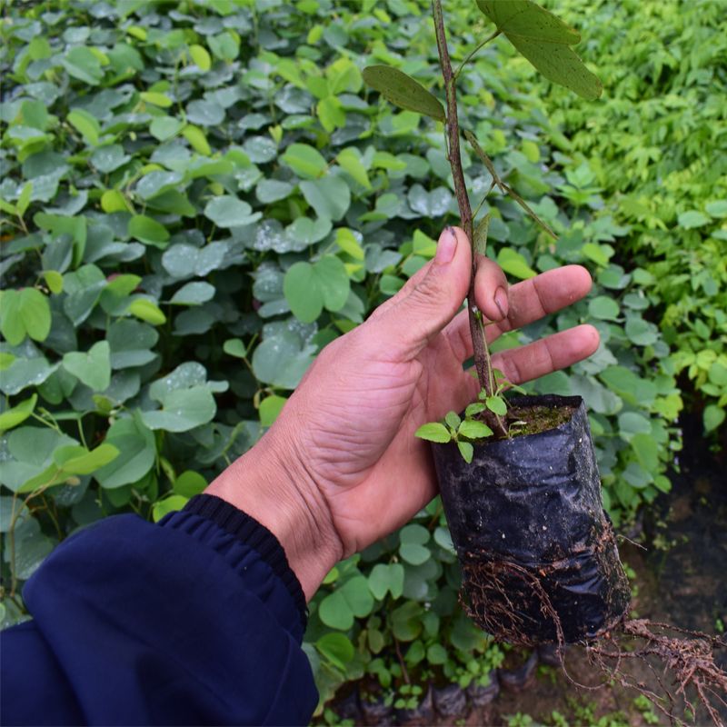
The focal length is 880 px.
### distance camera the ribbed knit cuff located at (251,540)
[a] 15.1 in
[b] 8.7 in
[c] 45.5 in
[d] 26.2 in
[a]

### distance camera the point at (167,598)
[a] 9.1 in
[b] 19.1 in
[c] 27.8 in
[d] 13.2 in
[d]

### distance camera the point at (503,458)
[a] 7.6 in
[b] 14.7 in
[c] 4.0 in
[b]

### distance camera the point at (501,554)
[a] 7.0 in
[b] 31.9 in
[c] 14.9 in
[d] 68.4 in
[c]

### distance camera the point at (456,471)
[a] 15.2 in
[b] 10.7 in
[a]

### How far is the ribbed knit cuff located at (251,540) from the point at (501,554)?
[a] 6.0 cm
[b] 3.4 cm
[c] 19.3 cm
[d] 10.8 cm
[d]

